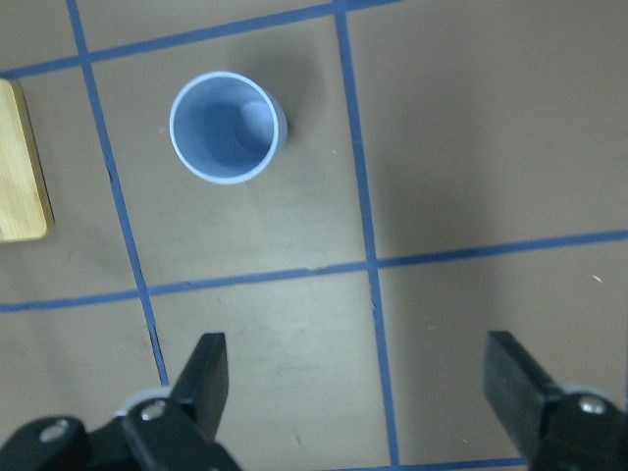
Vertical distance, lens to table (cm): 43
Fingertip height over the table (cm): 28
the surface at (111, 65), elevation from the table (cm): 0
